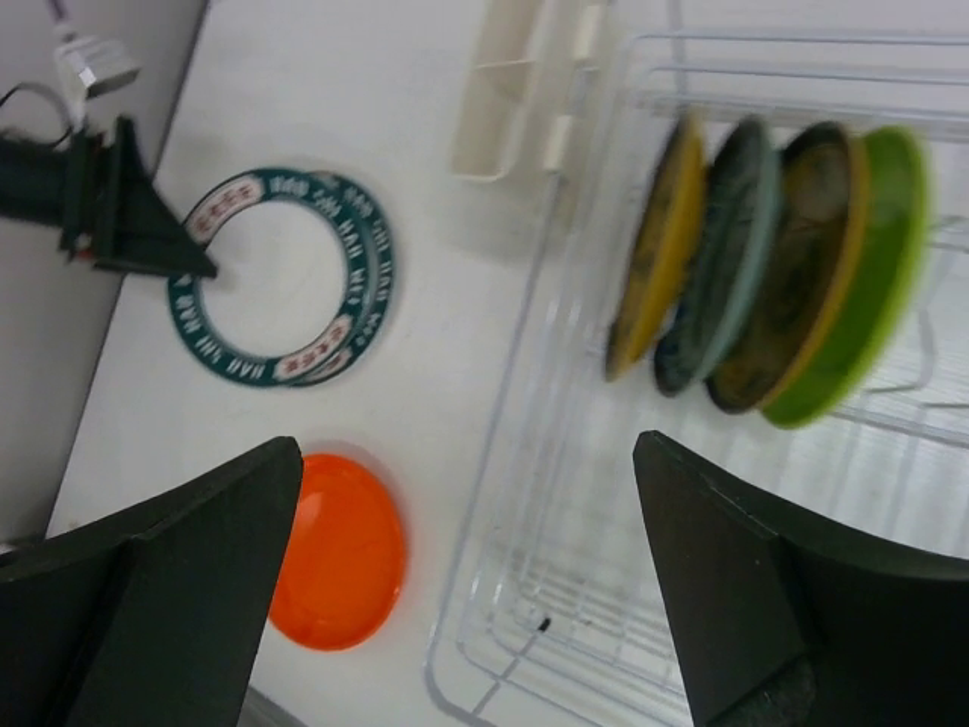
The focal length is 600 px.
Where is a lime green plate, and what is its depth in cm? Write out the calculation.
Pixel: (897, 234)
Endpoints: (812, 420), (916, 139)
Apparent size = √((916 - 812)² + (420 - 139)²) = 300 px
Physical size ≈ 11.8 cm
Distance from the camera = focal length × physical size / apparent size = 600 × 11.8 / 300 = 23.6 cm
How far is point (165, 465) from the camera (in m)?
0.557
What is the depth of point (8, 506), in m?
0.647
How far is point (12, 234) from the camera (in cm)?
57.7
